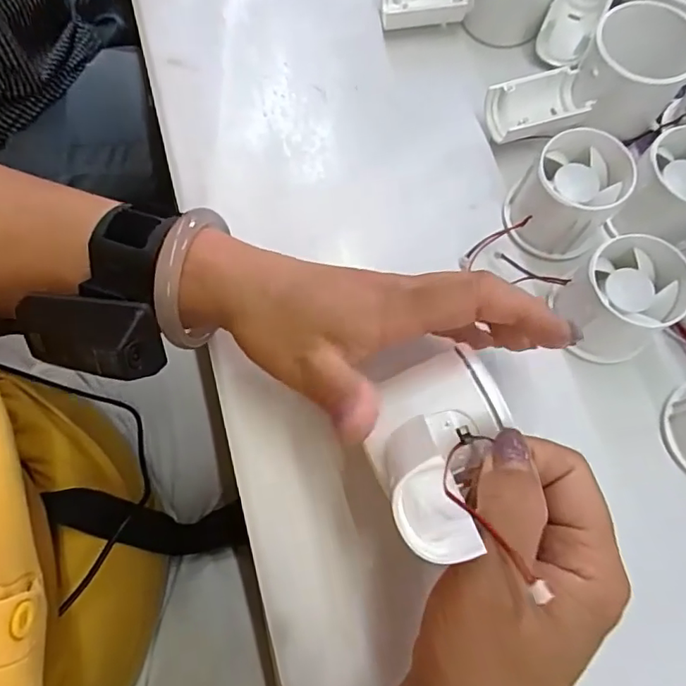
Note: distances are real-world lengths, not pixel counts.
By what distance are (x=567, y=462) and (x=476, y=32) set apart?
0.313 meters

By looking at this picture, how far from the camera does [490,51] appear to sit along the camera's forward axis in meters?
0.373

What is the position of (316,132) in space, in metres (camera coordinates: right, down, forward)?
(-0.018, -0.136, 0.347)

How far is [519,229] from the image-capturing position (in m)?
0.317

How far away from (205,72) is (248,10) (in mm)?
61

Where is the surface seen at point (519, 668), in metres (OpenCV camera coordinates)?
(0.055, 0.102, 0.167)

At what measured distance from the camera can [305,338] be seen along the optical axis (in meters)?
0.222

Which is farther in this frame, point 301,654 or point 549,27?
point 549,27

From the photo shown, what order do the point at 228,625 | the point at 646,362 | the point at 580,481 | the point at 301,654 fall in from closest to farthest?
the point at 580,481 → the point at 301,654 → the point at 646,362 → the point at 228,625

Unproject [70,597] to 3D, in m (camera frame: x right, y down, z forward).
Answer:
(-0.150, 0.140, 0.291)

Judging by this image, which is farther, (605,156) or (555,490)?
(605,156)

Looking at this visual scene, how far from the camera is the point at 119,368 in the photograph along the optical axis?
0.228m

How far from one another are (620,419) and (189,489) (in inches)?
12.96

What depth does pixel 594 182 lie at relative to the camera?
11.81 inches

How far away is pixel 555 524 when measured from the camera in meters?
0.188

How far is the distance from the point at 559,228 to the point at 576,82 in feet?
0.352

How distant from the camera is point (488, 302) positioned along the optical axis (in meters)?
0.214

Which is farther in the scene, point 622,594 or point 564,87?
point 564,87

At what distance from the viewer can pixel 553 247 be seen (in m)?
0.316

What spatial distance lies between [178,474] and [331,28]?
0.358m

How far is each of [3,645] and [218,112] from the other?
0.310 metres

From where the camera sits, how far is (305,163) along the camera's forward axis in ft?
1.126

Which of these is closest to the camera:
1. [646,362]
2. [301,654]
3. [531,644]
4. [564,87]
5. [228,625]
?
[531,644]
